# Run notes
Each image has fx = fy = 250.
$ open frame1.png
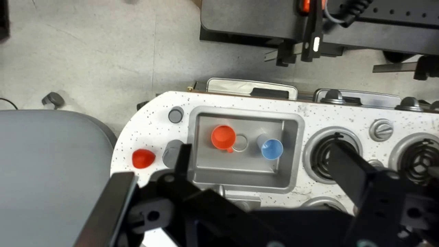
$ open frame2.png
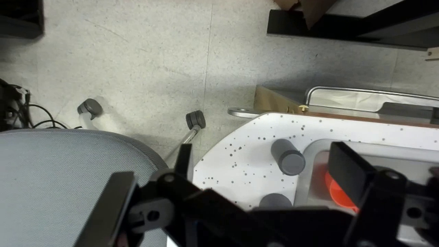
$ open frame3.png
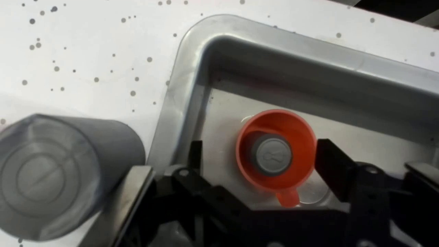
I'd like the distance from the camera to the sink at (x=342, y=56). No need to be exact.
Roughly 15 cm
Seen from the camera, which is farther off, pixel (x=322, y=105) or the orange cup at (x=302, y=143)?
Pixel (x=322, y=105)
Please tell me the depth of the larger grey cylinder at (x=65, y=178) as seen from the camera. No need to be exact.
Roughly 9 cm
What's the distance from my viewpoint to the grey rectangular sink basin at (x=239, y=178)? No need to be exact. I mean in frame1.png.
Roughly 59 cm
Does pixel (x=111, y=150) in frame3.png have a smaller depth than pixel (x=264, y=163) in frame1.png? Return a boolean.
True
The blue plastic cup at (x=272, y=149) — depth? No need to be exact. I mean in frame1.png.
Roughly 55 cm
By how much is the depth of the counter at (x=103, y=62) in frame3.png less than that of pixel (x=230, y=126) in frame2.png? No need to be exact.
72 cm
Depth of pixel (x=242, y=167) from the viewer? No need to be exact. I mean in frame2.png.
Roughly 32 cm
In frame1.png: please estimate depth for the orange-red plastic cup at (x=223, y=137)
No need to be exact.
Roughly 57 cm
